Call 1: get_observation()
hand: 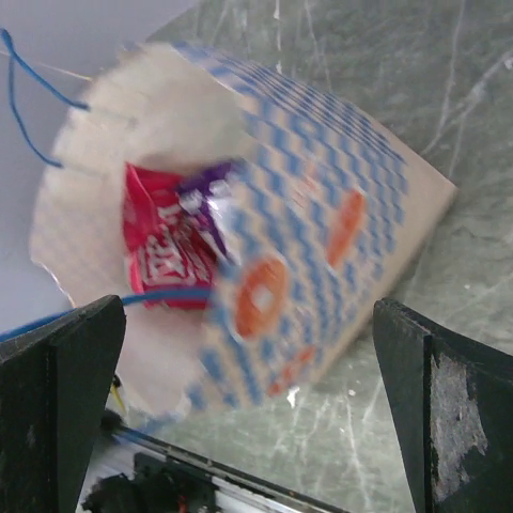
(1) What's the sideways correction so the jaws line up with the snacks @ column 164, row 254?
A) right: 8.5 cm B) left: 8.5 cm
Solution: B)
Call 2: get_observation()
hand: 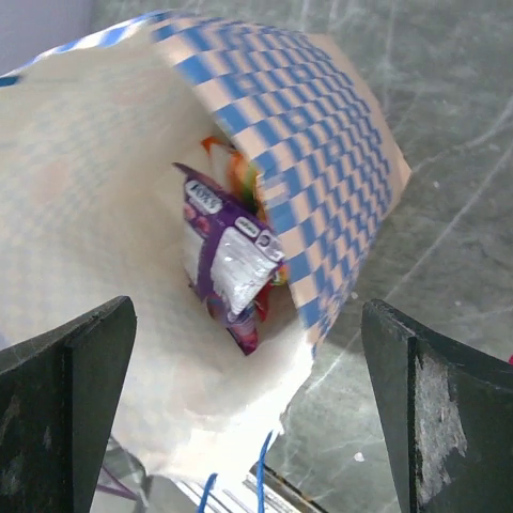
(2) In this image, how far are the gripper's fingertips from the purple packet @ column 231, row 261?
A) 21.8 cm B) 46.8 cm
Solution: A)
